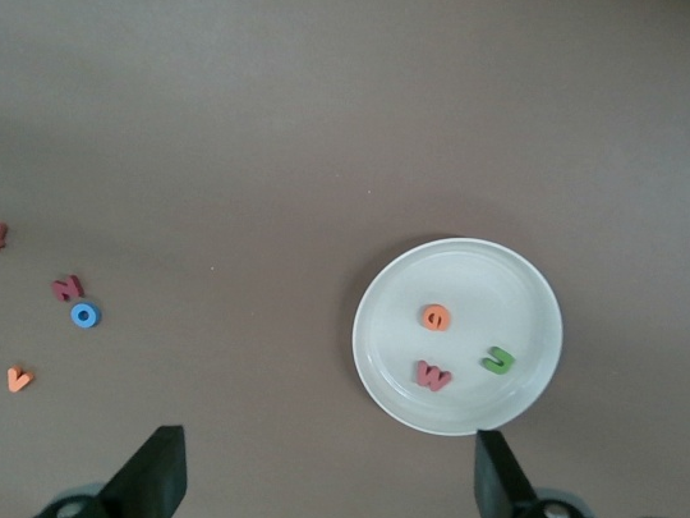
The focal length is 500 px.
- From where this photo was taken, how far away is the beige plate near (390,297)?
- It's 47.7 cm away.
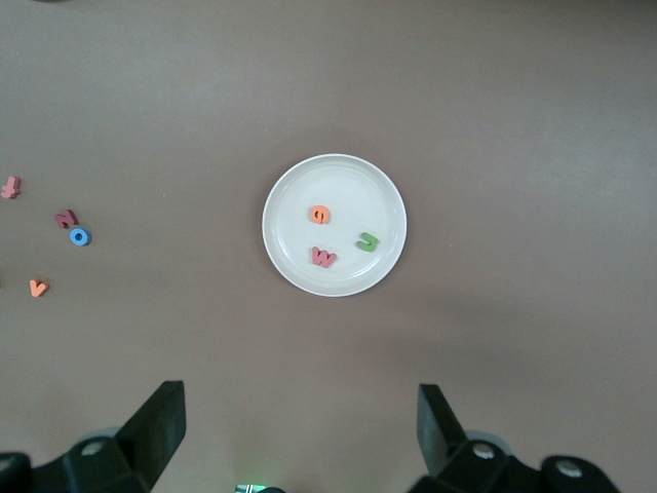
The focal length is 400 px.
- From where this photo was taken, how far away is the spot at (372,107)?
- It's 54.0 cm away.
